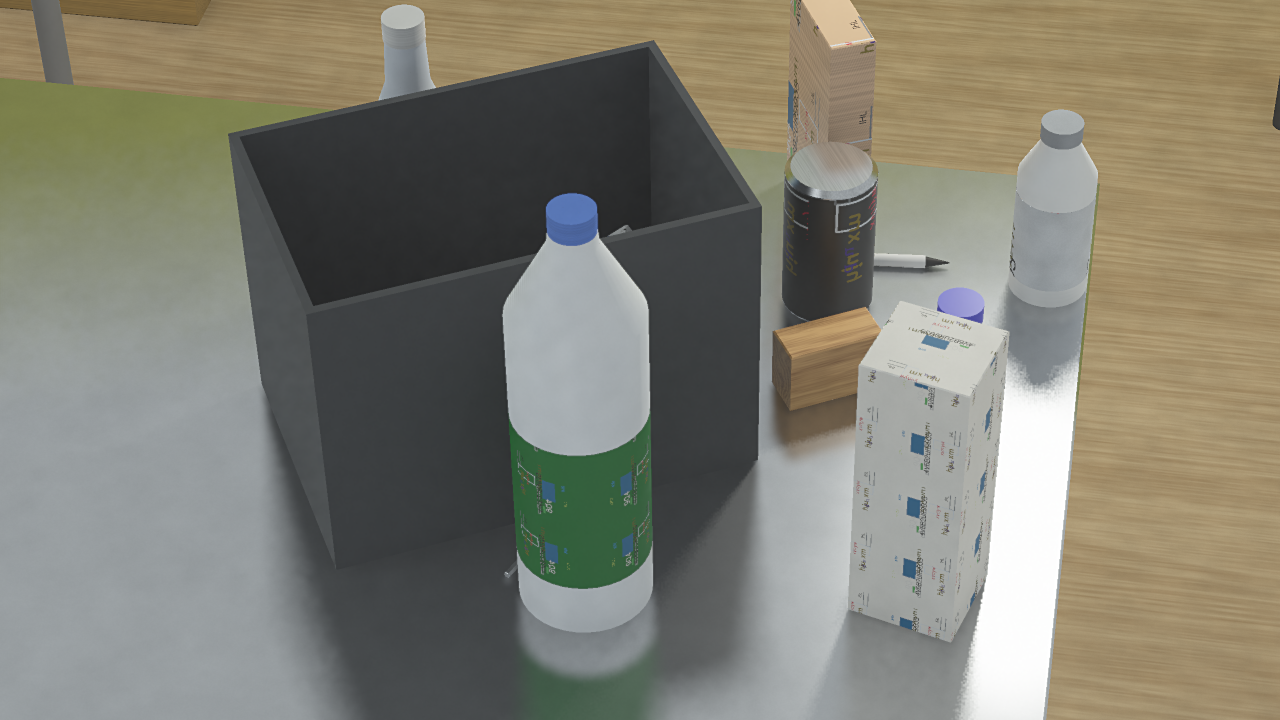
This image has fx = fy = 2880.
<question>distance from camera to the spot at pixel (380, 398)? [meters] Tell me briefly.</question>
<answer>It's 1.82 metres away.</answer>
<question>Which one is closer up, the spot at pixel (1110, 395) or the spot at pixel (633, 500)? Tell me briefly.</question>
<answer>It's the spot at pixel (633, 500).</answer>
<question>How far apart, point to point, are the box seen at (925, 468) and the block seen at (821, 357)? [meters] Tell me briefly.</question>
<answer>roughly 0.25 metres</answer>
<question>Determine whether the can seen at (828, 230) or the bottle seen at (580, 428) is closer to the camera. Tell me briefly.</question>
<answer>The bottle is closest.</answer>
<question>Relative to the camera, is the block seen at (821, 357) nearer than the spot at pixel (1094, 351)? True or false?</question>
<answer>true</answer>
